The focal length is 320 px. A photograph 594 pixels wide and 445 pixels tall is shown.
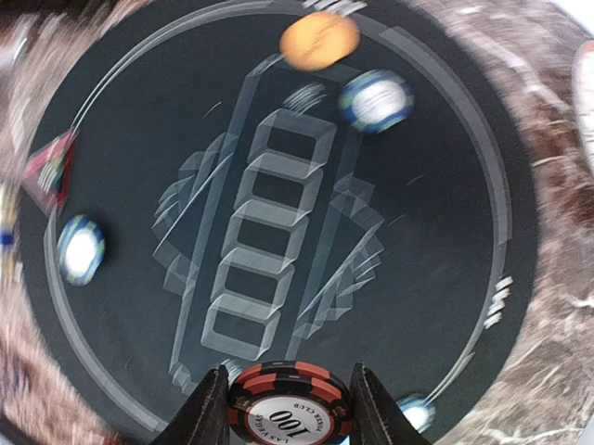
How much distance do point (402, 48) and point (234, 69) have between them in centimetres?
13.9

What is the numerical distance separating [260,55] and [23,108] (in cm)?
24.8

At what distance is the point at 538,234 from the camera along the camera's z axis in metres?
0.22

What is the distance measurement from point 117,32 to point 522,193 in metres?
0.39

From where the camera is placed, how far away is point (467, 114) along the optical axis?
0.735 feet

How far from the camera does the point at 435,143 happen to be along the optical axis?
224mm

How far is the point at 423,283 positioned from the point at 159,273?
7.92 inches

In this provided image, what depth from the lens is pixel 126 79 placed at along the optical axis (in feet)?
0.75

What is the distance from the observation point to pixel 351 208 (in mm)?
225

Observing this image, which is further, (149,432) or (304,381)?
(149,432)

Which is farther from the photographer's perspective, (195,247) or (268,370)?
(195,247)

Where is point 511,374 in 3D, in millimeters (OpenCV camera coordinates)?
(210, 142, 224)

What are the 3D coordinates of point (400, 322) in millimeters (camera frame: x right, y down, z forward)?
(85, 75, 224)

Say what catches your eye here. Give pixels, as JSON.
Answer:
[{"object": "single red-and-black chip", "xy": [290, 413]}]

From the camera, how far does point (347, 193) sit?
0.737ft

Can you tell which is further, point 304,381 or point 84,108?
point 84,108

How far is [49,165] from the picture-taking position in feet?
0.73

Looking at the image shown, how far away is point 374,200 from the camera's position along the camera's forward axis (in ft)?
0.74
